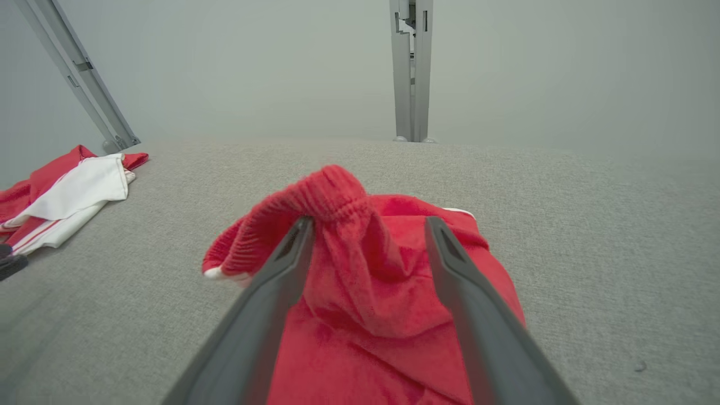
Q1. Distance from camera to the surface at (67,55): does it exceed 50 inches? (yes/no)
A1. No

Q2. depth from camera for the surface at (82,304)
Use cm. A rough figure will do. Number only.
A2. 22

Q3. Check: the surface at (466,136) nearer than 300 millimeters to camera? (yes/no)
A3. No

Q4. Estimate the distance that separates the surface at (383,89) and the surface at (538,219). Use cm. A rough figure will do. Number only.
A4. 49

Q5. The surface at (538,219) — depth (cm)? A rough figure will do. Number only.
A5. 23

